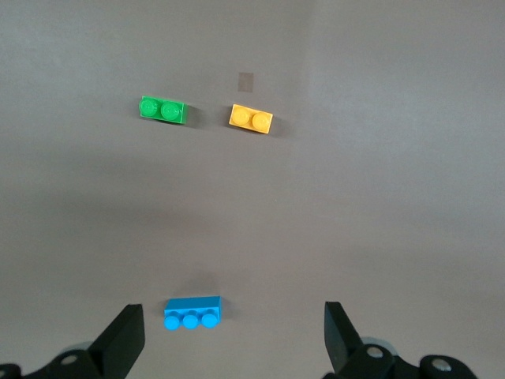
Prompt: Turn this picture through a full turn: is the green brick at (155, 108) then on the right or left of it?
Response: left

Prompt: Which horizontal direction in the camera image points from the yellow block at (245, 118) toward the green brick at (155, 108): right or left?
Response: left

